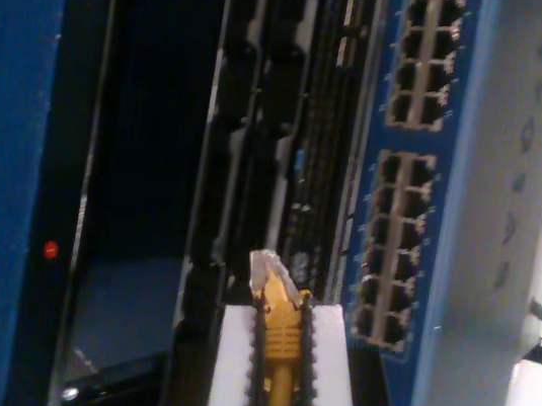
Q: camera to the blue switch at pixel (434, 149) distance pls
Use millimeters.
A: 267
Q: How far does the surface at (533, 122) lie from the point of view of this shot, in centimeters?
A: 36.3
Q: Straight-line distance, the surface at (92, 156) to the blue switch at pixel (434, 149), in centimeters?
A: 21.7
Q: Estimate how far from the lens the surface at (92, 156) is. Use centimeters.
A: 38.6
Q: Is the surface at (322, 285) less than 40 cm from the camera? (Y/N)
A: Y.
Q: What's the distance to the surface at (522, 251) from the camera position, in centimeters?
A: 40.6
